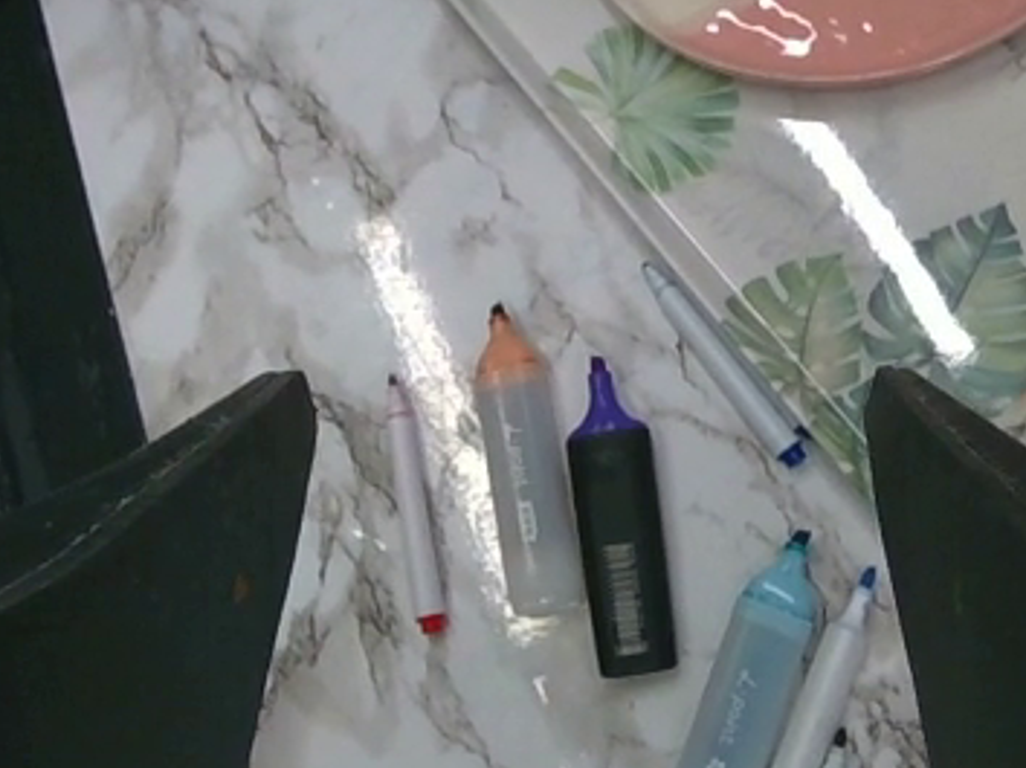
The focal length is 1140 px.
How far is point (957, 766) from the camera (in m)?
0.111
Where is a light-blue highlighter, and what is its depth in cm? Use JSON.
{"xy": [737, 708], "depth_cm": 32.5}
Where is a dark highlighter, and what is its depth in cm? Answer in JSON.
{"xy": [621, 549], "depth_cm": 34.8}
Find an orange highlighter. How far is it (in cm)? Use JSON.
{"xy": [520, 462], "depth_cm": 36.4}
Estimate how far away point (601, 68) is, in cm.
41.7
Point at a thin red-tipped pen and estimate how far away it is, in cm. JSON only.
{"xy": [413, 505], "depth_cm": 37.4}
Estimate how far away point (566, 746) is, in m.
0.345
